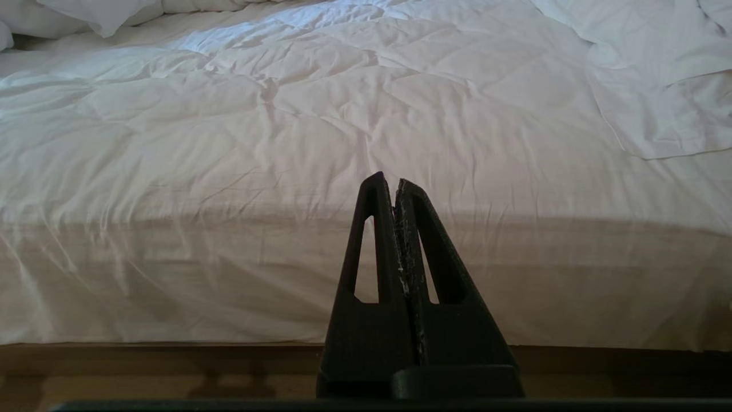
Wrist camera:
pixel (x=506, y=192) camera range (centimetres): 38.6
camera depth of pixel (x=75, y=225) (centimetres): 42.0
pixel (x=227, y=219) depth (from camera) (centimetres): 40.8
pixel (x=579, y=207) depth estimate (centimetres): 37.9
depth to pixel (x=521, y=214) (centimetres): 38.1
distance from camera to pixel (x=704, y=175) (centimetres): 38.8
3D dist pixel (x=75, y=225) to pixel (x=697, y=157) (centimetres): 69.4
